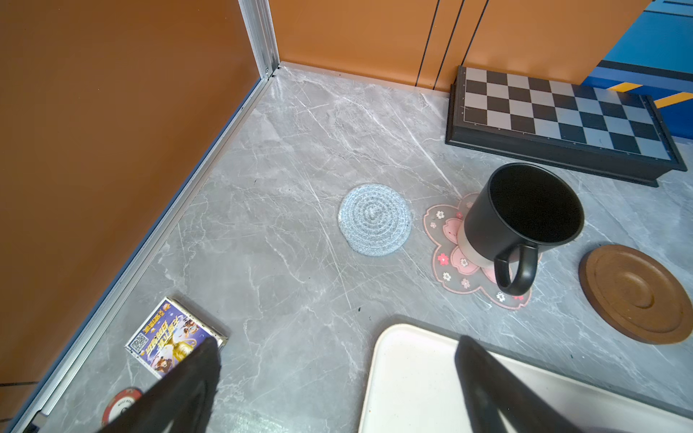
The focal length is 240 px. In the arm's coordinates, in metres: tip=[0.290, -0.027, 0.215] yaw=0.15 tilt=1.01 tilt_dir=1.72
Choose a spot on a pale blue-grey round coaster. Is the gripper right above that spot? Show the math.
Pale blue-grey round coaster: pixel (374, 217)
Spot straight below the gripper: (333, 364)
Offset right in the picture ≈ 0.057 m
Offset up in the picture ≈ 0.168 m
Picture right, in the arm's axes = (cos(yaw), sin(yaw)) = (cos(0.15), sin(0.15)) = (0.989, 0.149)
Picture up, in the arm's axes = (-sin(yaw), cos(yaw)) = (-0.149, 0.989)
Move = offset right * picture right + offset up * picture up = 0.057 * (0.989, 0.149) + 0.168 * (-0.149, 0.989) = (0.031, 0.175) m
Target = tip + move = (0.290, -0.027) + (0.031, 0.175) = (0.321, 0.148) m
Length of the move = sqrt(0.031^2 + 0.175^2) = 0.178 m
Lined up (within 0.02 m)? 0.178 >= 0.02, so no
